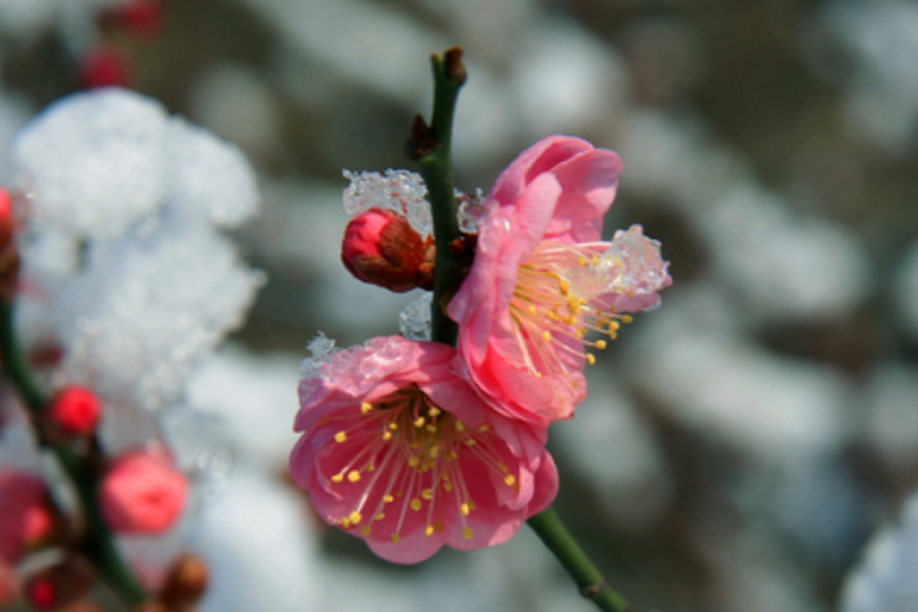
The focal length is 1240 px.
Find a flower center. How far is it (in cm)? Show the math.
Position in the image: (412, 466)
Endpoints: (332, 468), (516, 466)
Size in pixels = sqrt((516 - 332)**2 + (468 - 466)**2) = 184 px
Real size ~ 1.8 cm
Depth = focal length * real size / size in pixels = 1240 * 1.8 / 184 = 12.1 cm
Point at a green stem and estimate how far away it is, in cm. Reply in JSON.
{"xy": [63, 453], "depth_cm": 14.3}
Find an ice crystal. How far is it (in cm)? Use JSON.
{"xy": [391, 197], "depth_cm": 11.1}
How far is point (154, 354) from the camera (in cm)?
14.5
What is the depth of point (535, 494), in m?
0.108
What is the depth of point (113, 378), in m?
0.146
